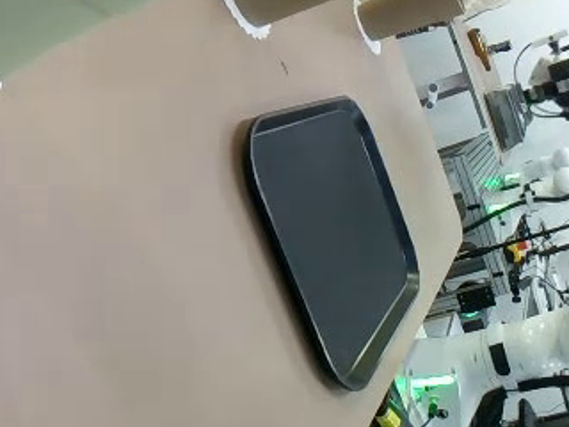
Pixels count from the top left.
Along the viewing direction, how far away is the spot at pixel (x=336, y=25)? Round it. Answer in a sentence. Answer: Seen from the camera, the spot at pixel (x=336, y=25) lies at a depth of 102 centimeters.
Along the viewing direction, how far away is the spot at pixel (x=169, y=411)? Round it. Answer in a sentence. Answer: Seen from the camera, the spot at pixel (x=169, y=411) lies at a depth of 36 centimeters.
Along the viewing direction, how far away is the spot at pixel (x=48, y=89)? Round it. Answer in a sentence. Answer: Seen from the camera, the spot at pixel (x=48, y=89) lies at a depth of 37 centimeters.
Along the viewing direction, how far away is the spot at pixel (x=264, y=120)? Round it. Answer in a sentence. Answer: Seen from the camera, the spot at pixel (x=264, y=120) lies at a depth of 60 centimeters.
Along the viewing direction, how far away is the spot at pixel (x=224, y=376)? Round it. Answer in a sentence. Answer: Seen from the camera, the spot at pixel (x=224, y=376) lies at a depth of 43 centimeters.
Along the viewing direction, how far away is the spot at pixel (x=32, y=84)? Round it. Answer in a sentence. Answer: Seen from the camera, the spot at pixel (x=32, y=84) lies at a depth of 35 centimeters.
